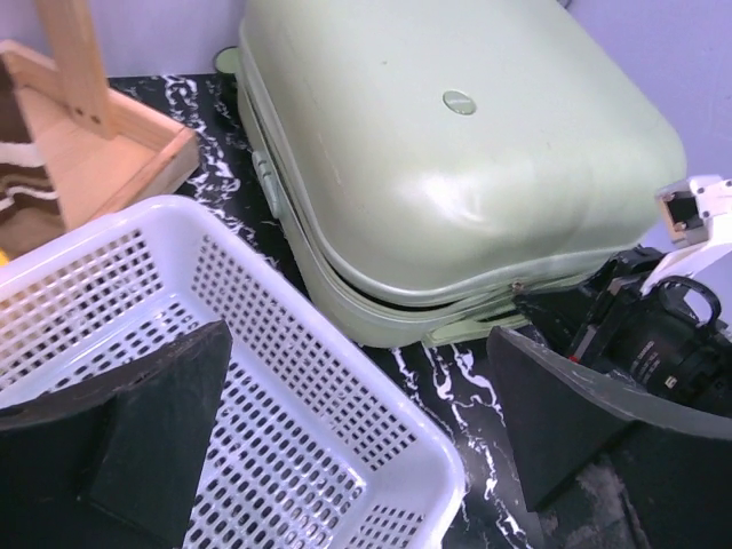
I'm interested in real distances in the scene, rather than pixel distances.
How far off is the point at (270, 63) from the point at (144, 370)? 36.1 cm
Estimate the distance that separates the small round badge at (459, 102) and the point at (368, 376). 23.1 cm
Not the pixel distance, the real one: how far is the point at (348, 297) from the luggage at (482, 216)? 13.5 cm
Order the point at (660, 390) and the point at (348, 297) by distance to the camera: which is closest? The point at (660, 390)
